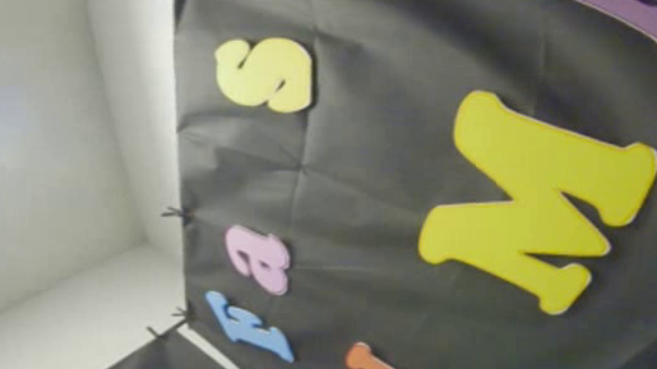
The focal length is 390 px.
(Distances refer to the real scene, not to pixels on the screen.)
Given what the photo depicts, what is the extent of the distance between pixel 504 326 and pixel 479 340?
0.063 metres

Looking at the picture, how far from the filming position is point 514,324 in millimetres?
546

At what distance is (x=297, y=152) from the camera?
0.695m

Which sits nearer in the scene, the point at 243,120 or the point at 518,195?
the point at 518,195

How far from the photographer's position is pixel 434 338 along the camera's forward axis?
649 mm

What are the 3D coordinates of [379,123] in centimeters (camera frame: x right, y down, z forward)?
(8.3, -11.0, 58.0)

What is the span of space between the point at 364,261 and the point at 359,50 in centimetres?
41.9

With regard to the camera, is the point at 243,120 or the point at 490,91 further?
the point at 243,120

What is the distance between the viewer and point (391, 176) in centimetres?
60.6

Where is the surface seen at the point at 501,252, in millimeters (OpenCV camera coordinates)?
(268, 88, 525)

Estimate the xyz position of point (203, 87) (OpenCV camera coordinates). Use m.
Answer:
(-0.237, -0.241, 0.755)

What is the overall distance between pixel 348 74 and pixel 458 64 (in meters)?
0.182

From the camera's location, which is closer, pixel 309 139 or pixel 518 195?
pixel 518 195

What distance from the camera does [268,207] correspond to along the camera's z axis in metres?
0.782

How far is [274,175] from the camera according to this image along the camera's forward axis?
2.442 ft

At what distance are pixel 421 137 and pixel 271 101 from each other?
0.280m

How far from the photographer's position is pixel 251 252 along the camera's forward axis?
2.836ft

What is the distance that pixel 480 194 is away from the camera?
1.703ft

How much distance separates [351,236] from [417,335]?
0.246 m

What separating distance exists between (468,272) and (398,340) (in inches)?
9.48

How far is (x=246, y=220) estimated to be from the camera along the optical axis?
834 mm
